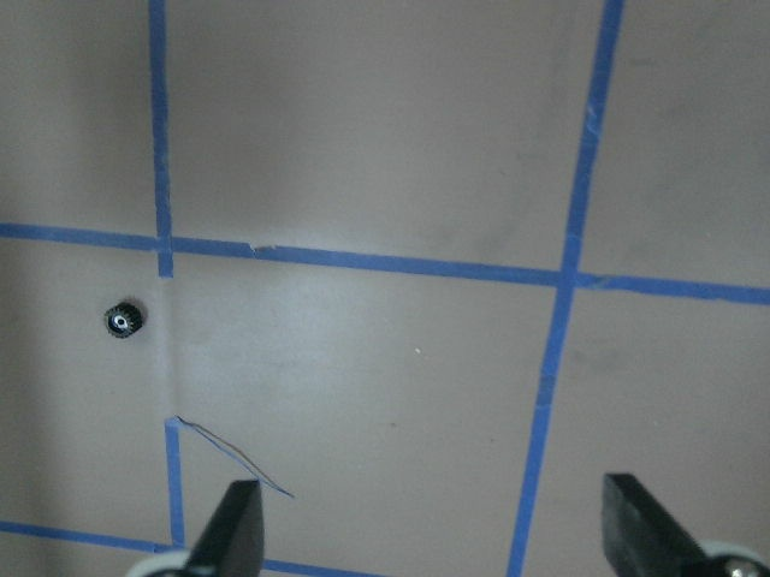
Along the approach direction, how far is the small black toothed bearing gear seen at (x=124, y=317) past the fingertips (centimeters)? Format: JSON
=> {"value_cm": 20.0}
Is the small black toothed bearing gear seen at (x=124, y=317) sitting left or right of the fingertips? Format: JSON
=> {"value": "left"}
